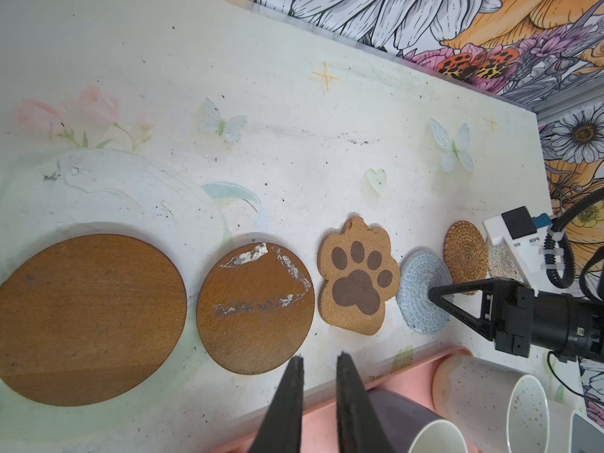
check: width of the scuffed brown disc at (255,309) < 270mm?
yes
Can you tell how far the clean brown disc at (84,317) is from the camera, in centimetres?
18.4cm
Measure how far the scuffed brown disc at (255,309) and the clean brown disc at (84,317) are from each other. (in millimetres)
121mm
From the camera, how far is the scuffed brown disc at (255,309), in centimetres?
23.9cm
